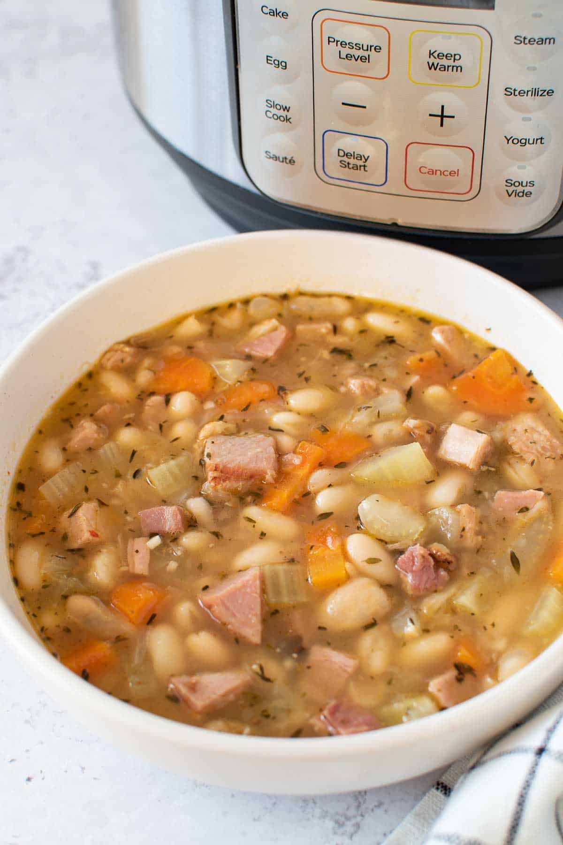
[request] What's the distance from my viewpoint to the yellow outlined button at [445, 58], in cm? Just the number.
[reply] 41.2
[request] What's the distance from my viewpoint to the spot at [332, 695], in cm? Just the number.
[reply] 37.4
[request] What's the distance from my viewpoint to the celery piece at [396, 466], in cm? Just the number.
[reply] 42.6
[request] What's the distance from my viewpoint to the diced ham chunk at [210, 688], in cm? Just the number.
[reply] 37.3
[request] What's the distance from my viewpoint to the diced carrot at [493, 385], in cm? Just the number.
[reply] 45.2
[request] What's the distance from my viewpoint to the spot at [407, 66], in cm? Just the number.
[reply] 41.6
